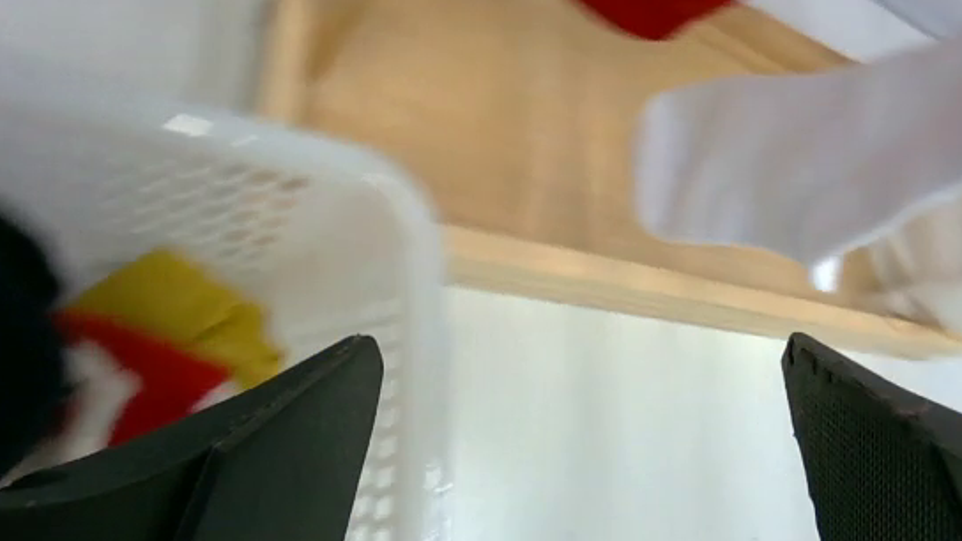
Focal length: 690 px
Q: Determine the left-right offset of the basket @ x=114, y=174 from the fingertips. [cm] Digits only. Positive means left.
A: 15.3
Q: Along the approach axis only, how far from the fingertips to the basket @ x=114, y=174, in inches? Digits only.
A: 3.4
